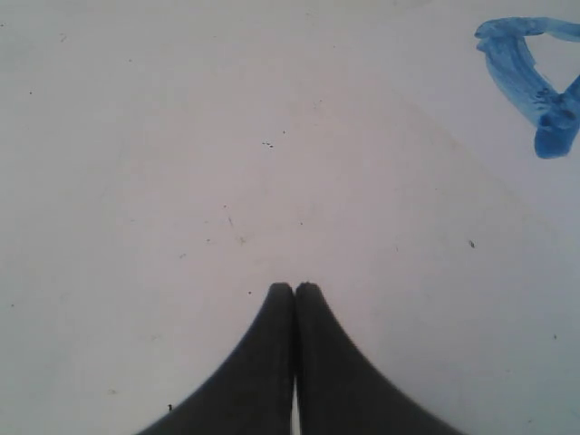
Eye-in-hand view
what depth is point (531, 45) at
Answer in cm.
Approximately 36.0 cm
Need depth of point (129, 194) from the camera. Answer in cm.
Approximately 30.8 cm
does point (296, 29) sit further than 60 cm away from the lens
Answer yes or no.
No
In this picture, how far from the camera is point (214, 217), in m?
Approximately 0.291 m
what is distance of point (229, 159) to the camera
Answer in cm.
Approximately 31.9 cm
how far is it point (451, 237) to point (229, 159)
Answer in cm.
Approximately 15.7 cm
